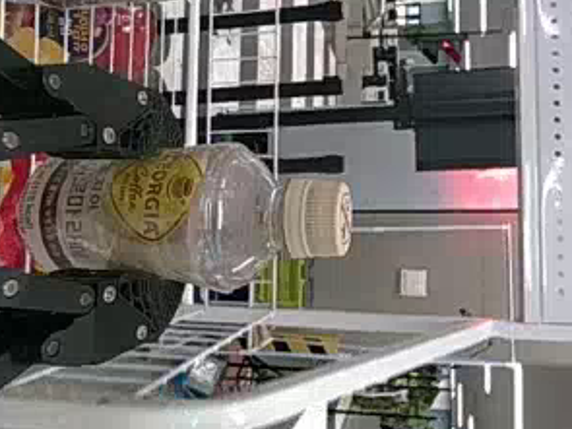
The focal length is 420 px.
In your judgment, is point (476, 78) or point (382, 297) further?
point (382, 297)

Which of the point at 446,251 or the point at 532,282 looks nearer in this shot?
the point at 532,282

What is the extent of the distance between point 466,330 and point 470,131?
112.4 centimetres

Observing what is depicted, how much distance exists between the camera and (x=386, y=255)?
201.6cm

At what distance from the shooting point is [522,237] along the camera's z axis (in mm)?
375

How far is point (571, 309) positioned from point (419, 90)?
45.64 inches

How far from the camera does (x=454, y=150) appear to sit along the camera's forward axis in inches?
52.64

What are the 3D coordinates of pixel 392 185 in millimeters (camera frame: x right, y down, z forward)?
(524, -142, 2016)

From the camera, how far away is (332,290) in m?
2.104

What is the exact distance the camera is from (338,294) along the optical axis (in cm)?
209.5

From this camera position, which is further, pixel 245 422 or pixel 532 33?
pixel 532 33

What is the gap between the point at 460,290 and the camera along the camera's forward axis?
1.893 metres

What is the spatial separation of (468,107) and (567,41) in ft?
3.155

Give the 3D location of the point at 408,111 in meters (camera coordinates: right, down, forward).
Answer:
(0.386, -0.323, 1.289)

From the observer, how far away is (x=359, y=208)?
2.075 m

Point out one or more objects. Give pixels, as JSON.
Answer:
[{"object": "bottle", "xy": [144, 214]}]

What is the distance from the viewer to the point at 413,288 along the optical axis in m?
1.964

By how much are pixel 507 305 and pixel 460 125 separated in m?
0.969
